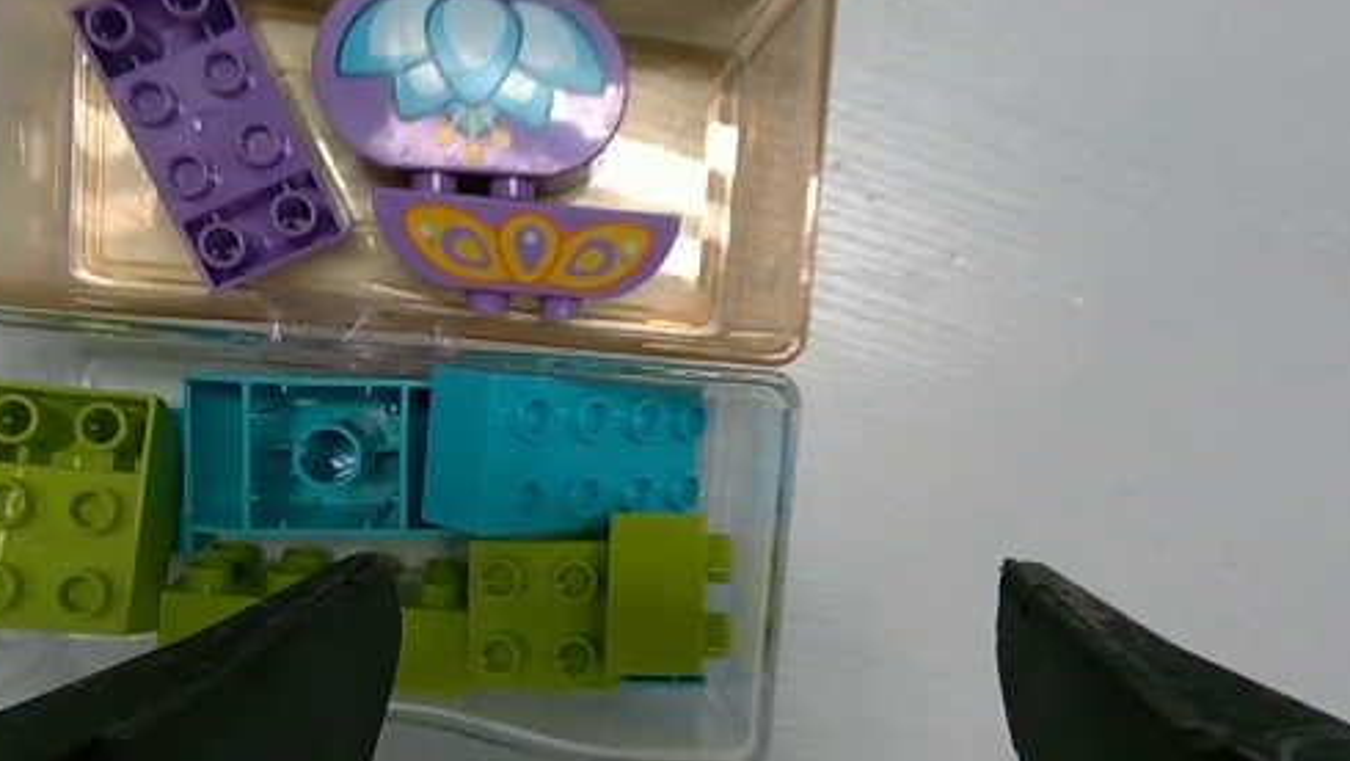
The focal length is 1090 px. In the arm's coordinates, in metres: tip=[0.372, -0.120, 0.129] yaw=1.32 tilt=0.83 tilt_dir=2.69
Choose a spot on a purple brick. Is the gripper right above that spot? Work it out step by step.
Purple brick: pixel (196, 100)
Spot straight below the gripper: (632, 521)
Error right in the picture ~ -0.087 m
Error up in the picture ~ 0.086 m
Picture right, in the arm's axes = (cos(yaw), sin(yaw)) = (cos(1.32), sin(1.32)) = (0.248, 0.969)
Picture up, in the arm's axes = (-sin(yaw), cos(yaw)) = (-0.969, 0.248)
Move = error right * picture right + error up * picture up = -0.087 * (0.248, 0.969) + 0.086 * (-0.969, 0.248) = (-0.105, -0.063) m
Goal = tip + move = (0.372, -0.120) + (-0.105, -0.063) = (0.267, -0.183) m
Length of the move = sqrt((-0.105)**2 + (-0.063)**2) = 0.122 m
Lined up (within 0.02 m)? 0.122 >= 0.02, so no
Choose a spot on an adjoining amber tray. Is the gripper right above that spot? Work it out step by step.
Adjoining amber tray: pixel (20, 202)
Spot straight below the gripper: (632, 521)
Error right in the picture ~ -0.121 m
Error up in the picture ~ 0.064 m
Picture right, in the arm's axes = (cos(yaw), sin(yaw)) = (cos(1.32), sin(1.32)) = (0.248, 0.969)
Picture up, in the arm's axes = (-sin(yaw), cos(yaw)) = (-0.969, 0.248)
Move = error right * picture right + error up * picture up = -0.121 * (0.248, 0.969) + 0.064 * (-0.969, 0.248) = (-0.092, -0.101) m
Goal = tip + move = (0.372, -0.120) + (-0.092, -0.101) = (0.280, -0.221) m
Length of the move = sqrt((-0.092)**2 + (-0.101)**2) = 0.137 m
Lined up (within 0.02 m)? 0.137 >= 0.02, so no
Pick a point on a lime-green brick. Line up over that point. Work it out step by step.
Lime-green brick: pixel (70, 533)
Spot straight below the gripper: (632, 521)
Error right in the picture ~ -0.108 m
Error up in the picture ~ -0.002 m
Picture right, in the arm's axes = (cos(yaw), sin(yaw)) = (cos(1.32), sin(1.32)) = (0.248, 0.969)
Picture up, in the arm's axes = (-sin(yaw), cos(yaw)) = (-0.969, 0.248)
Move = error right * picture right + error up * picture up = -0.108 * (0.248, 0.969) + (-0.002) * (-0.969, 0.248) = (-0.025, -0.105) m
Goal = tip + move = (0.372, -0.120) + (-0.025, -0.105) = (0.347, -0.225) m
Length of the move = sqrt((-0.025)**2 + (-0.105)**2) = 0.108 m
Already lined up (within 0.02 m)? 0.108 >= 0.02, so no
